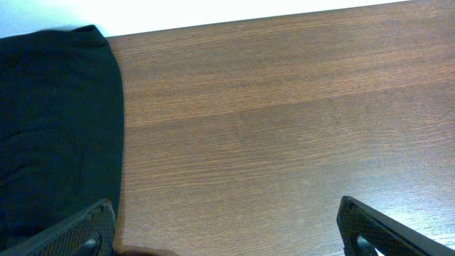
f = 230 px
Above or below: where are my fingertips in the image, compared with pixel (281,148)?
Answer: The fingertips appear below pixel (281,148) in the image.
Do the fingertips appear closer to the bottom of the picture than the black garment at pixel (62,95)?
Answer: Yes.
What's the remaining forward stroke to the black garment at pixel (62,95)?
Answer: The black garment: 260 millimetres.
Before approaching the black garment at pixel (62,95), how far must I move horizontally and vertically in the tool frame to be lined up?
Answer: You'd move 251 millimetres to the left and 35 millimetres down.
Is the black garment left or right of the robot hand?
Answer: Left!
